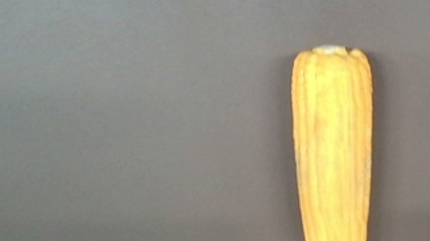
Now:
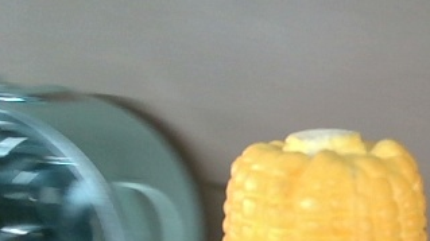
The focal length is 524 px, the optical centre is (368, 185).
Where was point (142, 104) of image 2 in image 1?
out of view
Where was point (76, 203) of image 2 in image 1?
out of view
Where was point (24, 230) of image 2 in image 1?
out of view
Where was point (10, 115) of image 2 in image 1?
out of view
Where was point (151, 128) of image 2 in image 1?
out of view
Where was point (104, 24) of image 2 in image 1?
out of view
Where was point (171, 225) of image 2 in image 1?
out of view
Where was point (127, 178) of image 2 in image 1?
out of view
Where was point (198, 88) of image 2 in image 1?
out of view
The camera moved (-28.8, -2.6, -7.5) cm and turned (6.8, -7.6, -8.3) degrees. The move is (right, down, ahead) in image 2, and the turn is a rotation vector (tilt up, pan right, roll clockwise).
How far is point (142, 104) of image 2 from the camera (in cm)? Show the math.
In image 1: out of view, so can't triangulate
Depth by eye ≈ 50.4 cm
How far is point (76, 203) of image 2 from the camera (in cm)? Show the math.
In image 1: out of view, so can't triangulate
Depth by eye ≈ 44.3 cm
